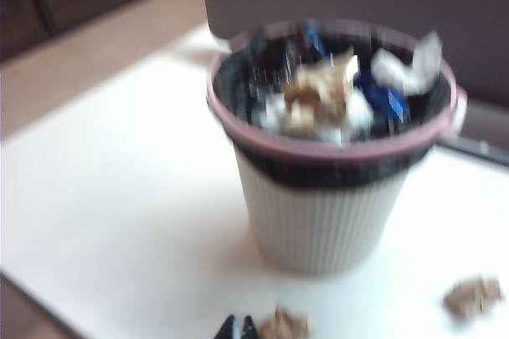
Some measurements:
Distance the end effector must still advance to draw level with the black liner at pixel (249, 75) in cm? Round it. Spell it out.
thirty-eight centimetres

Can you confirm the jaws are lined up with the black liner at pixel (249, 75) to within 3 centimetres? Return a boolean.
false

